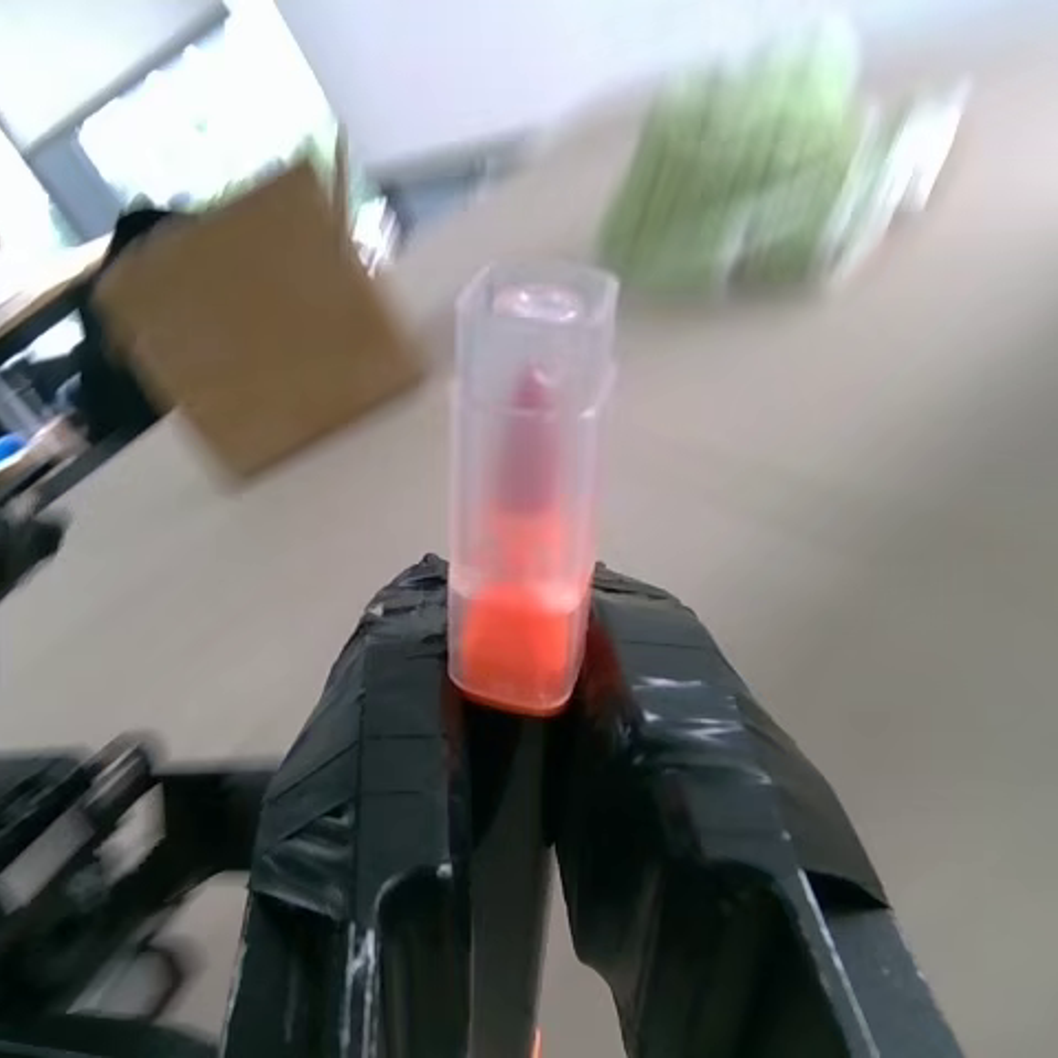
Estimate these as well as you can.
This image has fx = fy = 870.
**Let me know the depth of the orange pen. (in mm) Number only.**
63

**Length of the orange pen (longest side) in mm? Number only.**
34

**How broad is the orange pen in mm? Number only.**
11

